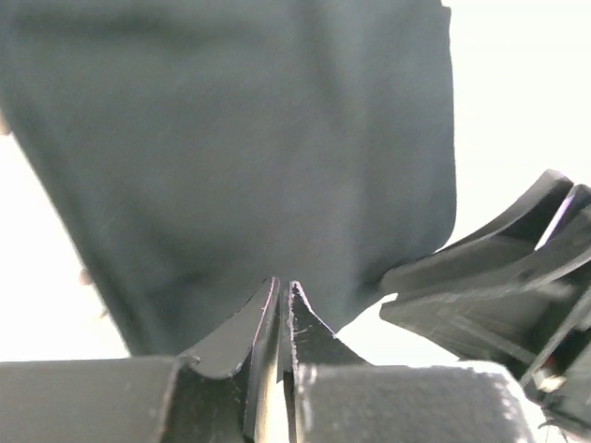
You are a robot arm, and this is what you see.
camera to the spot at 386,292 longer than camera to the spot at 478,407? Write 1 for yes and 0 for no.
1
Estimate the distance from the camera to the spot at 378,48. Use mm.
Roughly 233 millimetres from the viewpoint.
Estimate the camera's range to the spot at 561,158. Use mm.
Depth: 411 millimetres.
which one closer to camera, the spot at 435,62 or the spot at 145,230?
The spot at 145,230 sits closer.
